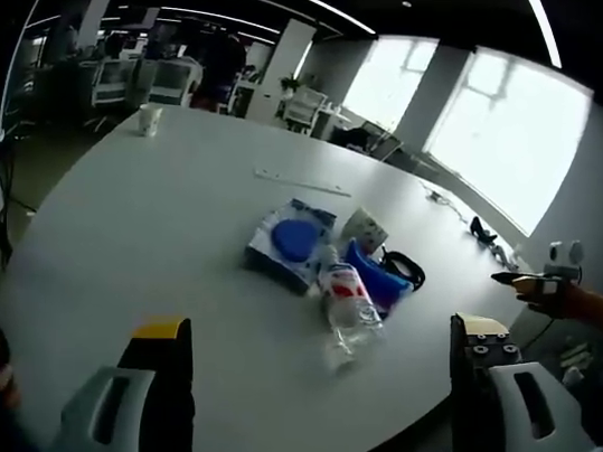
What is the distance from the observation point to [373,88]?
3.561 meters

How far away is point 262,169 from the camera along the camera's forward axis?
0.614 m

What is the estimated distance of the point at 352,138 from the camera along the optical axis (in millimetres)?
2684

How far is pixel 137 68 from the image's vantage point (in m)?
1.887

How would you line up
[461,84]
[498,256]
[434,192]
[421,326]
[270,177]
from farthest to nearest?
[461,84], [434,192], [498,256], [270,177], [421,326]

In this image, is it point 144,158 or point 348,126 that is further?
point 348,126

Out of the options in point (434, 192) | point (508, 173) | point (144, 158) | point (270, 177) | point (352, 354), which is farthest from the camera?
point (508, 173)

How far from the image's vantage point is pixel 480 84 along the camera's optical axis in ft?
6.373

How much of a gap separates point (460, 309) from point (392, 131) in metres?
3.406

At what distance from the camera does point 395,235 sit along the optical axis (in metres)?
0.598

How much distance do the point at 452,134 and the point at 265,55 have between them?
488.5cm

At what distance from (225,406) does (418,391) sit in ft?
0.813

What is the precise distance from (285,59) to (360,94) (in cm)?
226.7

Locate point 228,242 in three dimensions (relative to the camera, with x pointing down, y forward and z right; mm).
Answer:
(25, 352, -112)

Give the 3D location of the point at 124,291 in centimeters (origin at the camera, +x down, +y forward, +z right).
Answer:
(7.7, 21.1, -20.6)

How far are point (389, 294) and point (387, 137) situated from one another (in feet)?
7.863

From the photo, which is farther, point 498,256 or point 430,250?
point 498,256

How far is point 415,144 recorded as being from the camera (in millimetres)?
2810

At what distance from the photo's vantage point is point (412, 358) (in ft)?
0.931

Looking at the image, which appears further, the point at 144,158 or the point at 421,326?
the point at 144,158

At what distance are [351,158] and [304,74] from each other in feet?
18.578

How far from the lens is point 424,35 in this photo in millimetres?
2471

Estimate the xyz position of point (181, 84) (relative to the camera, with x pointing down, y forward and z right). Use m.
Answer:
(-1.434, 1.885, -1.254)
